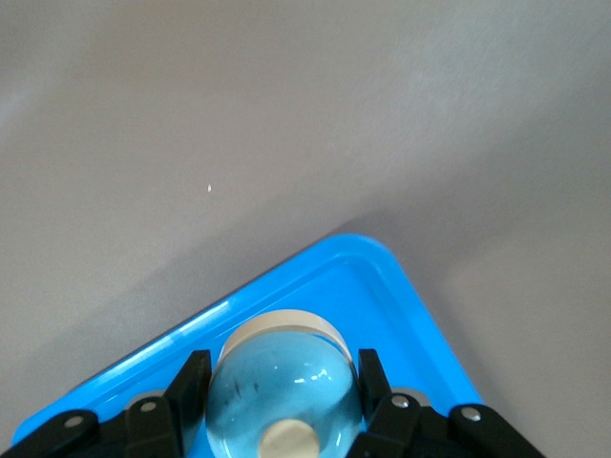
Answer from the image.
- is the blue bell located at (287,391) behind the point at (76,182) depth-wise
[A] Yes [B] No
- B
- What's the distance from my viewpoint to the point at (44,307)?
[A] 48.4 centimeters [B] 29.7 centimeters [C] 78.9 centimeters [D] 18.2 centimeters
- B
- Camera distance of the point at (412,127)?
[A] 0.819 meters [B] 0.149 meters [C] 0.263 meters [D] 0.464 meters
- C
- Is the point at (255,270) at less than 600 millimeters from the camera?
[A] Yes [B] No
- A
